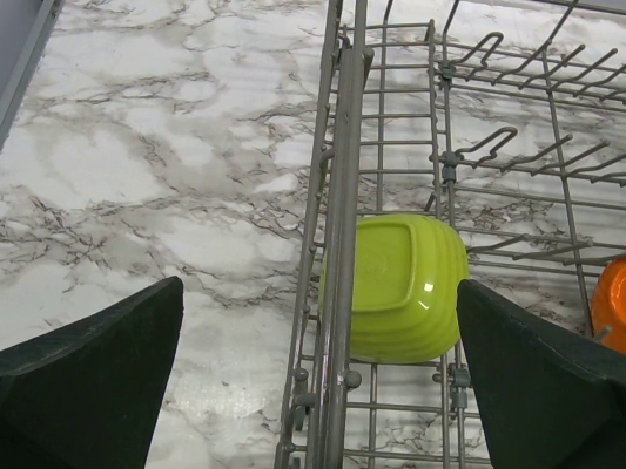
**Is the camera more than 20 cm away from the surface at x=31, y=59? Reply YES or NO.**
YES.

**Find the distance between the surface at x=530, y=466 and the camera. Answer in centimetres.**
That's 9.1 cm.

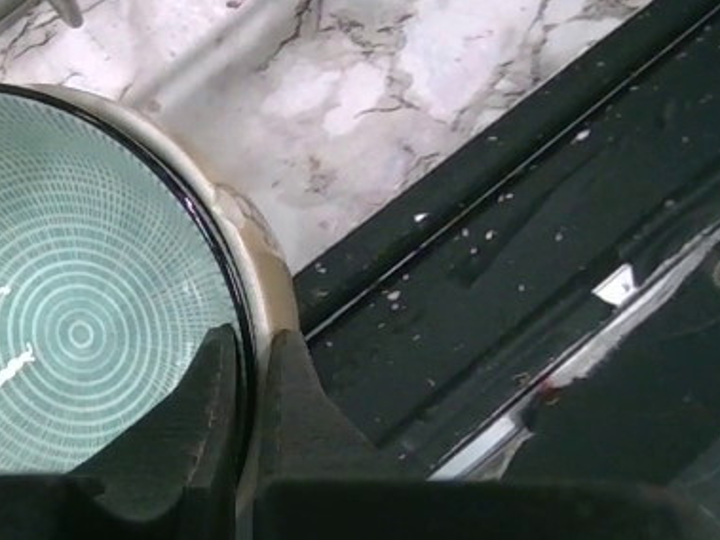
**Is the camera more than 30 cm away from the surface at x=211, y=297? Reply YES or NO.**
NO.

**Find the distance between the surface at x=162, y=65 and the camera. Answer in centimetres.**
That's 22.9 cm.

